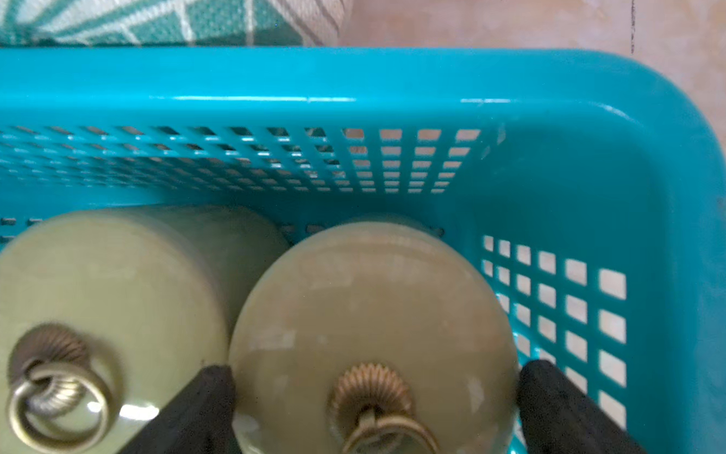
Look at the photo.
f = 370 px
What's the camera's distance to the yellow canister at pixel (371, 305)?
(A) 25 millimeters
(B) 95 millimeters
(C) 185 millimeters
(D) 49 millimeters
(B)
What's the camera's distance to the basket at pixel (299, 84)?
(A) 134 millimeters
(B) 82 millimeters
(B)
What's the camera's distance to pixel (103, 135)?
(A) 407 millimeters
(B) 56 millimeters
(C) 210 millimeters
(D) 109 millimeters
(D)
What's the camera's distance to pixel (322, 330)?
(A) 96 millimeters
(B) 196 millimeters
(A)
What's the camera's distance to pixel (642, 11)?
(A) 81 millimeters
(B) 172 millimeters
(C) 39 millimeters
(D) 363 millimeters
(B)
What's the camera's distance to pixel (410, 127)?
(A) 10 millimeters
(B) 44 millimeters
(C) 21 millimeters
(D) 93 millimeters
(D)
